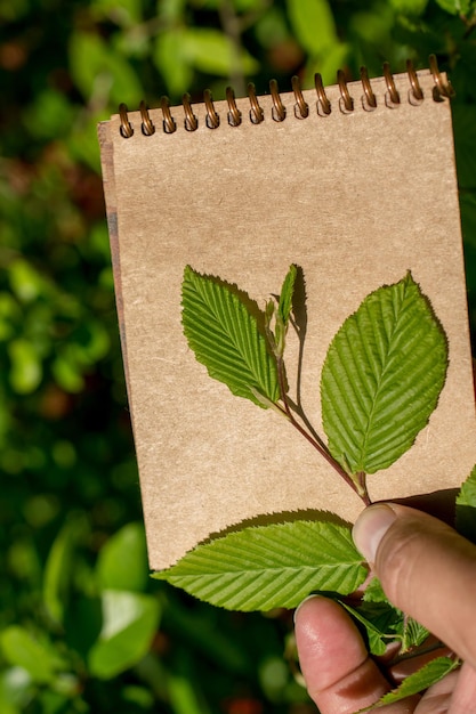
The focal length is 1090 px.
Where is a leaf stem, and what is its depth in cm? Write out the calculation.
Location: (316, 445)
Edges: (276, 356), (366, 504)
Span in pixels = sqrt((366 - 276)^2 + (504 - 356)^2) = 173 px
Physical span ≈ 4.9 cm
Depth = focal length * physical span / span in pixels = 1090 * 4.9 / 173 = 30.9 cm
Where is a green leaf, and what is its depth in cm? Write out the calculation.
Location: (269, 566)
Edges: (155, 577), (361, 557)
Span in pixels = sqrt((361 - 155)^2 + (577 - 557)^2) = 207 px
Physical span ≈ 5.8 cm
Depth = focal length * physical span / span in pixels = 1090 * 5.8 / 207 = 30.5 cm
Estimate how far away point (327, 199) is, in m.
0.301
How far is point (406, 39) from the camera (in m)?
0.333
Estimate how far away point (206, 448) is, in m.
0.315
